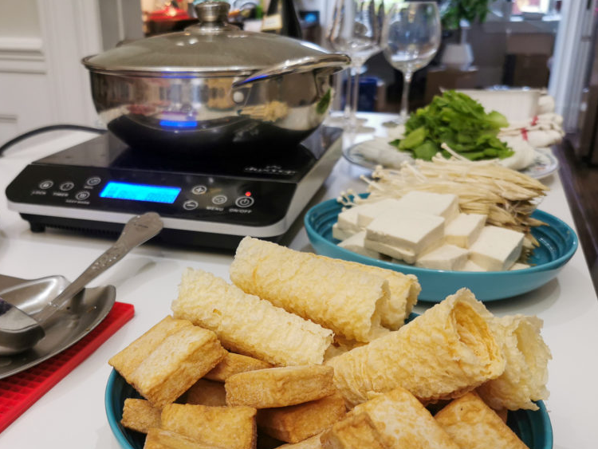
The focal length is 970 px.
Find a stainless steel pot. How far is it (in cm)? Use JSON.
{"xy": [213, 88], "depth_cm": 96.6}
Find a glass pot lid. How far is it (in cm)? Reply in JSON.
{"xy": [202, 50], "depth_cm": 99.3}
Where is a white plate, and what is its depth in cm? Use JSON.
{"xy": [531, 171], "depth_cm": 119.3}
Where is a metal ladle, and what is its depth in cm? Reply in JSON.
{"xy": [16, 323], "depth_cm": 77.2}
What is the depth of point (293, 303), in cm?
74.8
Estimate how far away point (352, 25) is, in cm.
151.5
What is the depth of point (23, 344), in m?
0.785
